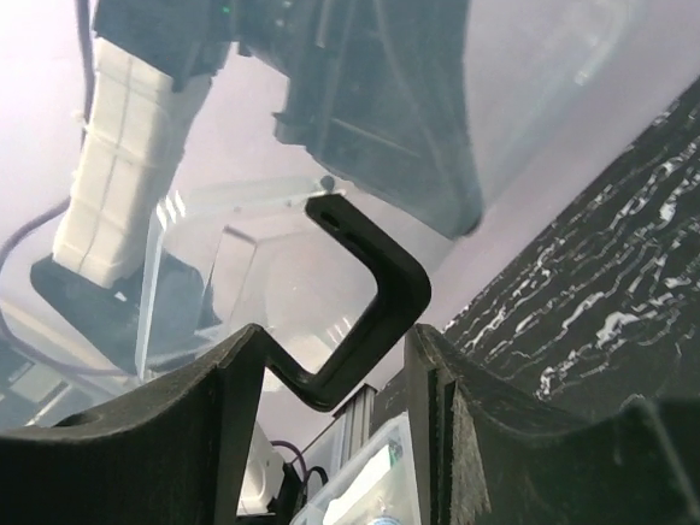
Q1. 10 cm — is the point at (306, 93) closer than that to the camera?
A1. no

Q2. please estimate depth for the point at (647, 305)
A2. Along the camera's viewing axis, the point at (647, 305) is 40.8 cm out.

Q3. distance camera the point at (692, 252)
A3. From the lens, the point at (692, 252) is about 40.6 cm away.

Q4. How much distance separates the camera from the point at (419, 417)?
A4. The point at (419, 417) is at a depth of 11.2 cm.

Q5. Is it the point at (609, 219) or the point at (588, 169) that's farther from the camera?
A5. Of the point at (609, 219) and the point at (588, 169), the more remote from the camera is the point at (588, 169).

Q6. please estimate depth for the point at (254, 111)
A6. The point at (254, 111) appears at a camera distance of 66.0 cm.

